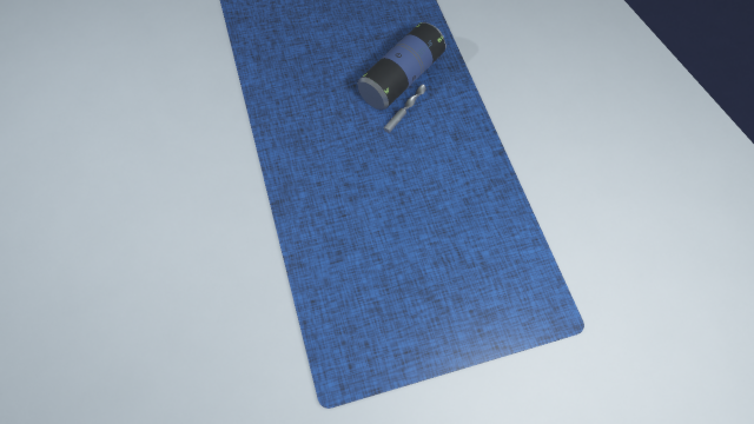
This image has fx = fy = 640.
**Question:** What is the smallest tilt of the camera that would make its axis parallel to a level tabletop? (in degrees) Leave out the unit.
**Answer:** 63

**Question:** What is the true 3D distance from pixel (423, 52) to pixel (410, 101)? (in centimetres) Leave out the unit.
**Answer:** 6.8

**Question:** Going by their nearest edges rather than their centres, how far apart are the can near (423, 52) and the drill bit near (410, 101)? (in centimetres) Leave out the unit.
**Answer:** 1.0

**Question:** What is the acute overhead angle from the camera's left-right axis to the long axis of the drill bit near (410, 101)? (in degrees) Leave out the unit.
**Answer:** 54

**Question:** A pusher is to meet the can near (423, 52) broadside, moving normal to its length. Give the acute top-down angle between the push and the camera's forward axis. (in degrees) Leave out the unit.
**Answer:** 50

